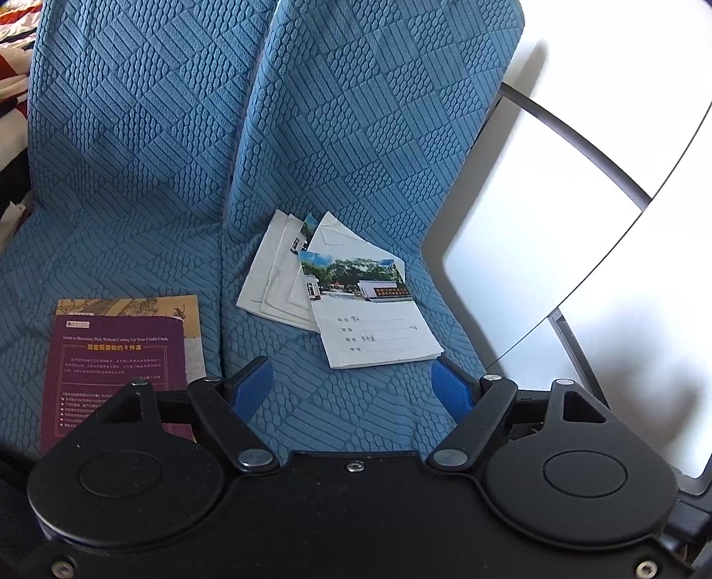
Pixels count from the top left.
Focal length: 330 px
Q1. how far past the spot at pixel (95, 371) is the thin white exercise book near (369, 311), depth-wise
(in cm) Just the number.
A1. 22.8

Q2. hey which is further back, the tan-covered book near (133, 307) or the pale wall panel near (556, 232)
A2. pale wall panel

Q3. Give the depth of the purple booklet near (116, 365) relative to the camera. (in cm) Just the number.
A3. 24.6

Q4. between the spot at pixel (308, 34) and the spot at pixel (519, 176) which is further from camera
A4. spot at pixel (519, 176)

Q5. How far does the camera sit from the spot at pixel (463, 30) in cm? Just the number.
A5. 35.7

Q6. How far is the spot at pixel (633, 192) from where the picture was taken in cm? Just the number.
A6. 33.2

